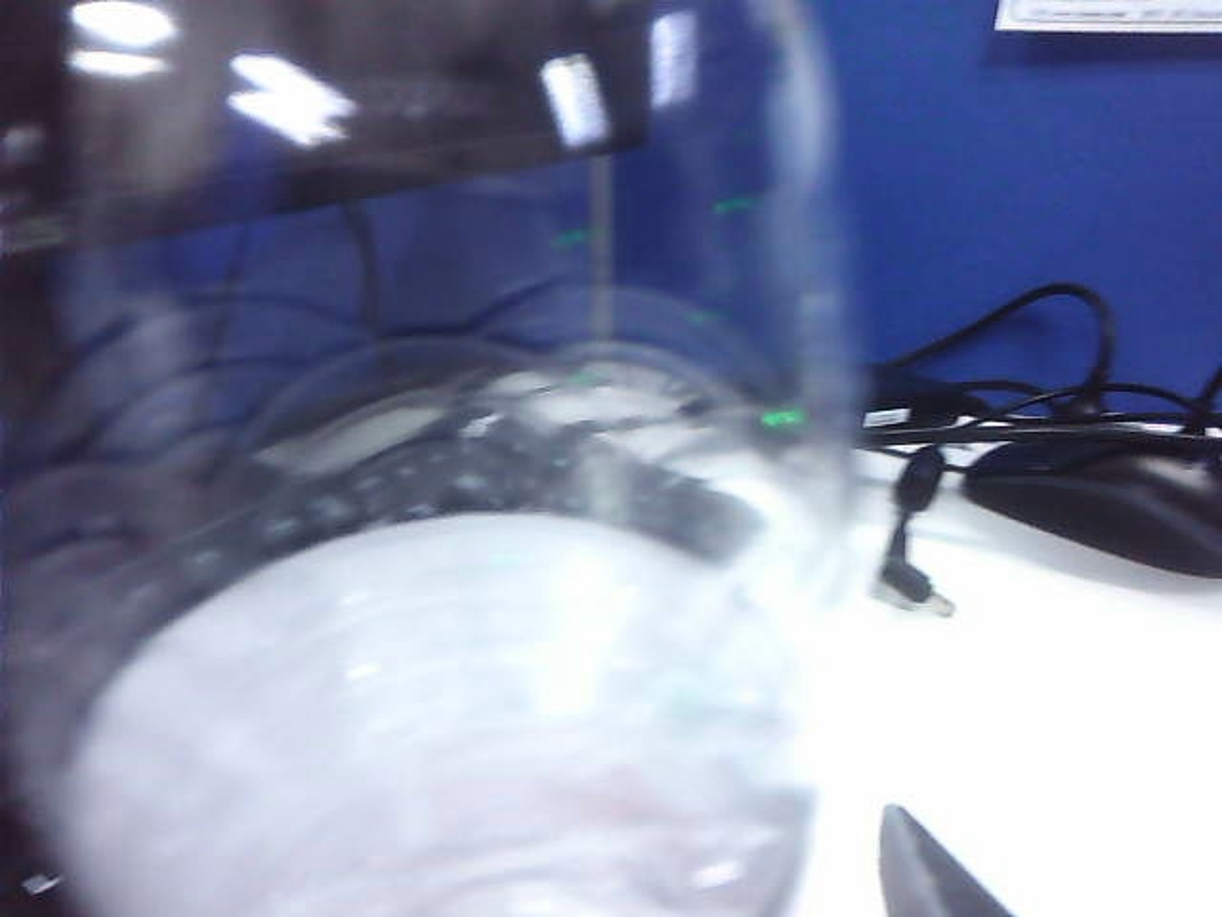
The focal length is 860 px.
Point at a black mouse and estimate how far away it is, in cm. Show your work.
Location: (1138, 505)
Edges: (1090, 546), (1106, 444)
Apparent size = sqrt((1106 - 1090)^2 + (546 - 444)^2) = 103 px
True size ≈ 4.0 cm
Depth = focal length * true size / apparent size = 860 * 4.0 / 103 = 33.4 cm
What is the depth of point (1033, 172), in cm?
52.5
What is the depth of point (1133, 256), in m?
0.505
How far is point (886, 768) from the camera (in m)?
0.238
